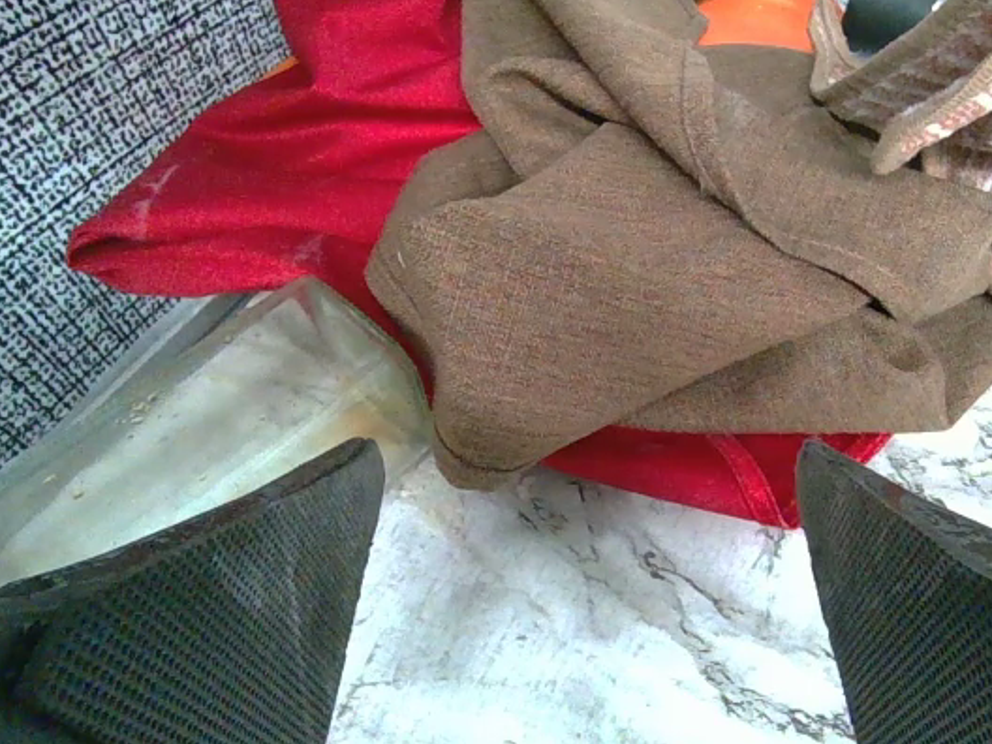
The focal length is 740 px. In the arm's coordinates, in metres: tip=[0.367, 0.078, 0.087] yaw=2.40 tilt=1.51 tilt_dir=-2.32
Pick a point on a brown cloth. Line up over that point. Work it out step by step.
Brown cloth: pixel (662, 247)
Where the gripper would land: (557, 594)
Offset right in the picture ≈ 0.028 m
Offset up in the picture ≈ 0.081 m
Picture right, in the arm's axes = (cos(yaw), sin(yaw)) = (cos(2.40), sin(2.40)) = (-0.737, 0.675)
Picture up, in the arm's axes = (-sin(yaw), cos(yaw)) = (-0.675, -0.737)
Move = offset right × picture right + offset up × picture up = 0.028 × (-0.737, 0.675) + 0.081 × (-0.675, -0.737) = (-0.075, -0.041) m
Target = tip + move = (0.367, 0.078) + (-0.075, -0.041) = (0.292, 0.037) m
Distance to move = √((-0.075)² + (-0.041)²) = 0.085 m
Lined up before moving (within 0.02 m)? 0.085 ≥ 0.02, so no
